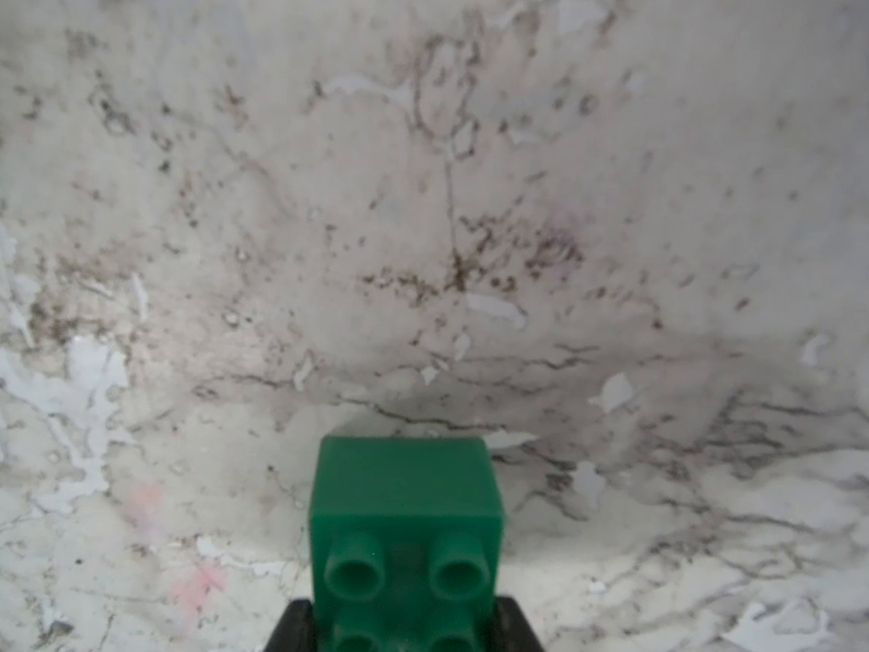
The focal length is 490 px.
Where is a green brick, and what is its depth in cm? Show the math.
Pixel: (407, 504)
Endpoints: (314, 605), (491, 607)
Size in pixels = √((491 - 314)² + (607 - 605)²) = 177 px
Actual size ≈ 3.0 cm
Depth = focal length · actual size / size in pixels = 490 · 3.0 / 177 = 8.3 cm
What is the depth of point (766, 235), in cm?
7.9
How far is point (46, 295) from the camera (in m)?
0.081
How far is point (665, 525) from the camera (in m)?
0.104
